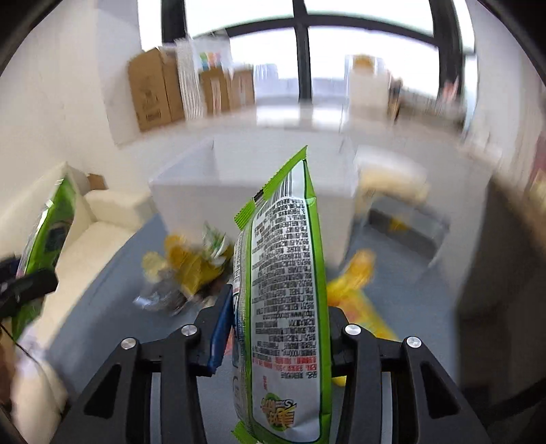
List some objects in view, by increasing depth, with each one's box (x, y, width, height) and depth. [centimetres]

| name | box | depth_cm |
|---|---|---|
| yellow snack bag | [327, 250, 71, 136] | 23.7 |
| white box | [150, 129, 208, 137] | 24.5 |
| yellow snack bag | [164, 235, 69, 62] | 24.7 |
| white box | [349, 69, 41, 46] | 59.6 |
| cardboard box | [128, 48, 57, 83] | 60.4 |
| cardboard box | [199, 67, 31, 48] | 66.1 |
| cardboard box | [229, 68, 26, 42] | 74.2 |
| cardboard box | [87, 173, 20, 18] | 91.5 |

